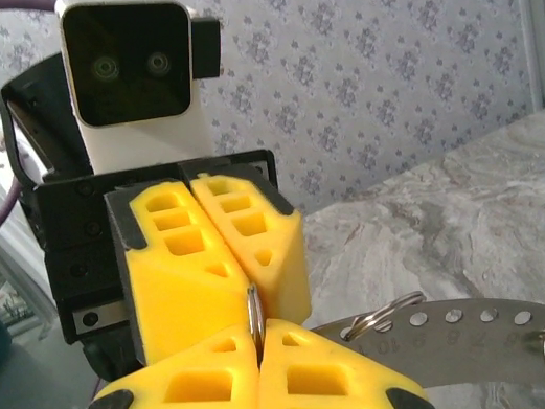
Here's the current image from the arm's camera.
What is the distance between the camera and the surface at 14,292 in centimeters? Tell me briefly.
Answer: Looks like 92.5 cm.
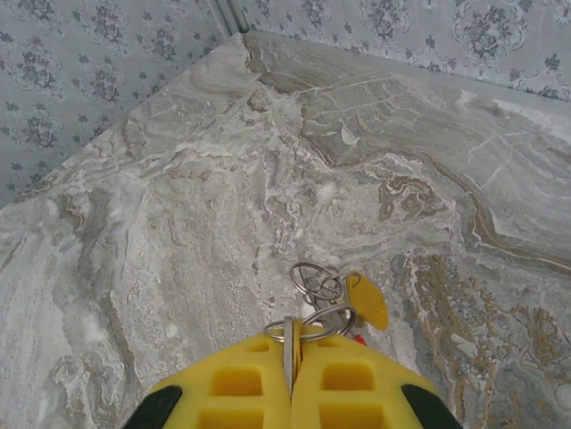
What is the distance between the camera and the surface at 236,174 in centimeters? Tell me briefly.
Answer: Looks like 36.0 cm.
